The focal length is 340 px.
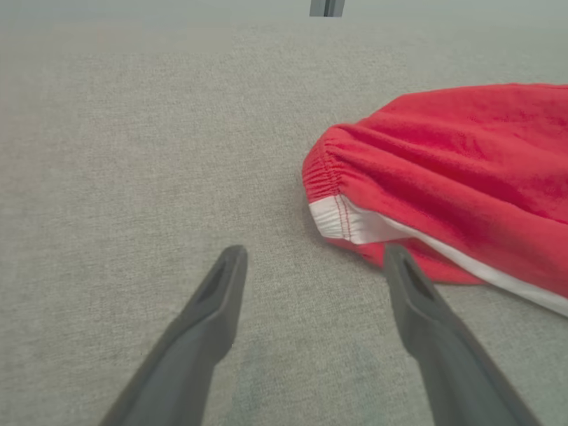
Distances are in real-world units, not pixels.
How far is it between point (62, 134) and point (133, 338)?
0.467 ft

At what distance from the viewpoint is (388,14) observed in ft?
2.25

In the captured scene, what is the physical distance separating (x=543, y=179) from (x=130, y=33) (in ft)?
1.12

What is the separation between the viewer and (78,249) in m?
0.18

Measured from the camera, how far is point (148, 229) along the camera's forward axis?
185 mm

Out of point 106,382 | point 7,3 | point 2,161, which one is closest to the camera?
point 106,382

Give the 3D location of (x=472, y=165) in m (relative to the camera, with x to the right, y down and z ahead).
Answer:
(0.095, -0.024, 0.164)

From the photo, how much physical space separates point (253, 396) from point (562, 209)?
7.09 inches

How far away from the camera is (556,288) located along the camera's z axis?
0.16 metres

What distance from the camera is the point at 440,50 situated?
0.35 meters

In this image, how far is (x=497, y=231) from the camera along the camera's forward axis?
15.5cm

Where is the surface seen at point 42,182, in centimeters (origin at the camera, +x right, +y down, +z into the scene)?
(-13.1, -1.6, 20.1)

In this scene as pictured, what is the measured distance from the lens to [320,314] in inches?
6.53

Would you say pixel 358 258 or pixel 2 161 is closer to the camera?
pixel 358 258

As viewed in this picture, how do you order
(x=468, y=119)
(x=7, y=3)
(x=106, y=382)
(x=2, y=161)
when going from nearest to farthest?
(x=106, y=382), (x=468, y=119), (x=2, y=161), (x=7, y=3)

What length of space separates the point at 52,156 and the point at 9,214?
4.3 cm

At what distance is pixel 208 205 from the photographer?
0.20 meters

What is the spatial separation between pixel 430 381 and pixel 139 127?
22.5 cm

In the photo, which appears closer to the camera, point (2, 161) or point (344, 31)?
point (2, 161)

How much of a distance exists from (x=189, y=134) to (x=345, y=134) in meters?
0.10

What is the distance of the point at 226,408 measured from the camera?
142 mm

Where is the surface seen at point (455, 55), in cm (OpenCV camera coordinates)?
(17.8, -16.5, 34.5)

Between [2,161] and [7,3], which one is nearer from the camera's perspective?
[2,161]
